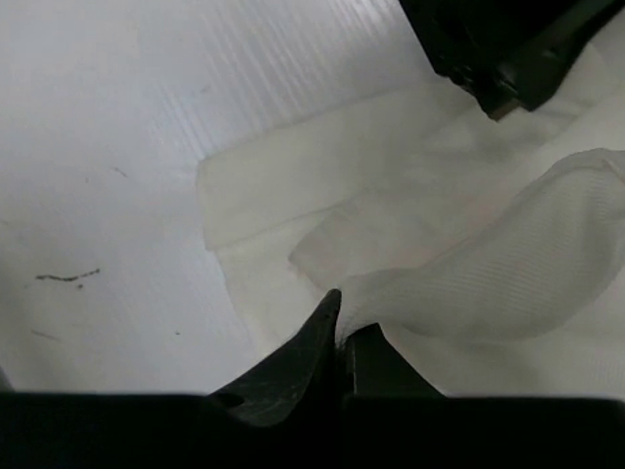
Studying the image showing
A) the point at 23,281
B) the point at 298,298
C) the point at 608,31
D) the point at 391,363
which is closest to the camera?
the point at 391,363

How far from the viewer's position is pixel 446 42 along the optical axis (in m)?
0.15

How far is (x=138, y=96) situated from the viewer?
0.28 meters

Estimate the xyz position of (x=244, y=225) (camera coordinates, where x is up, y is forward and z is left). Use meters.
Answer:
(0.004, 0.276, 0.034)

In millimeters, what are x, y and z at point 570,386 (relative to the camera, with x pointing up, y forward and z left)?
(-72, 238, -121)

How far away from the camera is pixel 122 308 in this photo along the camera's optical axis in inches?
11.84

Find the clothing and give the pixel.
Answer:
[533,251]

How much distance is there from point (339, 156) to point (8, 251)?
196mm

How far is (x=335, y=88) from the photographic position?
255 millimetres

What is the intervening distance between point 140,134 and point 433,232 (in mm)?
157

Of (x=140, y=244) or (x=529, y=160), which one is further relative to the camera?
(x=140, y=244)

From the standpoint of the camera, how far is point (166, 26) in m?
0.27

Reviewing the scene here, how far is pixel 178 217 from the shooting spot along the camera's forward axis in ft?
0.93

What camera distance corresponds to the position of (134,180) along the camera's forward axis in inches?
11.32

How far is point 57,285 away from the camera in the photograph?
12.15 inches

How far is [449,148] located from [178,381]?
7.50 inches

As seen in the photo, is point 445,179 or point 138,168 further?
point 138,168

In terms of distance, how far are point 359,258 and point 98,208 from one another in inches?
5.63
